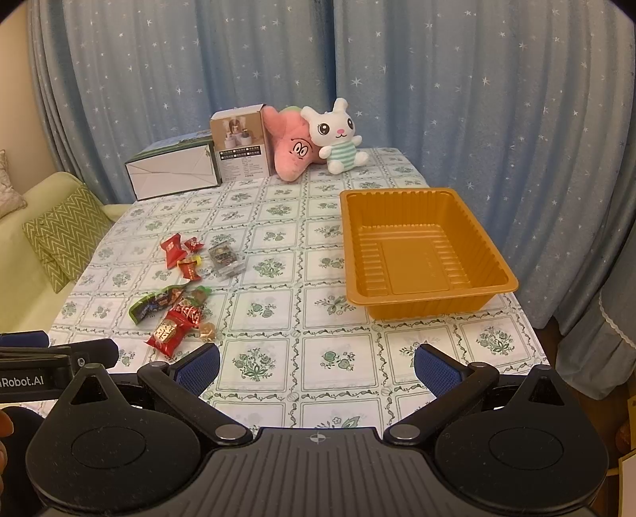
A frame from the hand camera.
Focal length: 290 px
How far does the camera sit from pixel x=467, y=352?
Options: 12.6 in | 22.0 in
12.6 in
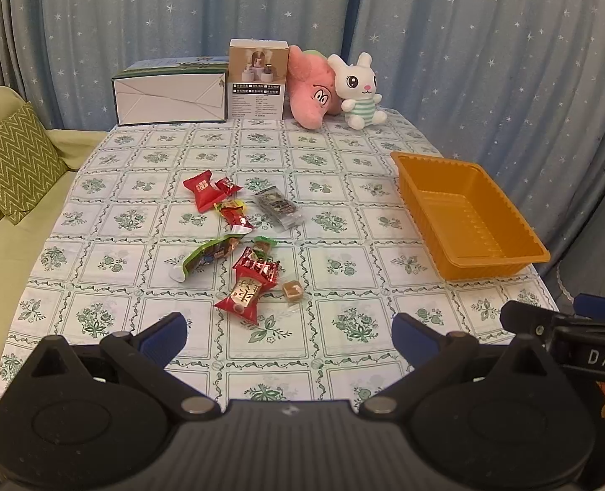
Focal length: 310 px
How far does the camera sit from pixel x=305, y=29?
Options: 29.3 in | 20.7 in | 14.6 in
29.3 in
